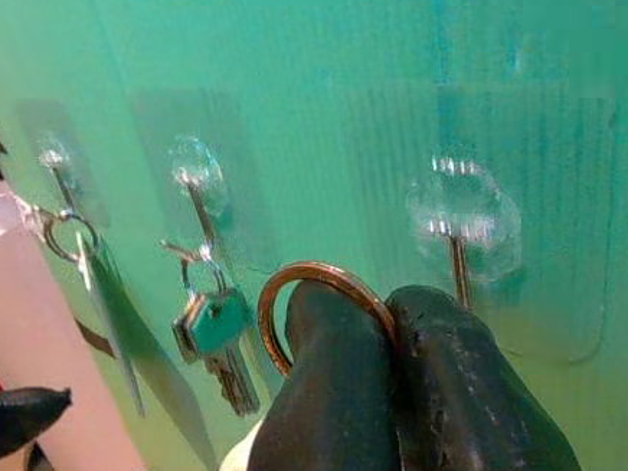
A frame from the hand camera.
Operator: Find the real distance, not the image one, between the spot at (437, 425) and the spot at (100, 90). In inches, please. Answer in JSON.
Robot: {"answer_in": 7}
Operator: Find the real distance, not the image one, between the spot at (416, 278) and the spot at (163, 51). In inches, please. Answer in JSON.
Robot: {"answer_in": 4}
Operator: For this image, determine the depth of the spot at (163, 51). In inches, please. Answer in JSON.
Robot: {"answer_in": 6}
Operator: Which of the spot at (100, 90) or the spot at (437, 425) is the shorter distance from the camera? Answer in JSON.
Robot: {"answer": "spot at (437, 425)"}
Operator: Distance of the spot at (478, 275) from camera < 3.5 inches? Answer in JSON.
Robot: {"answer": false}
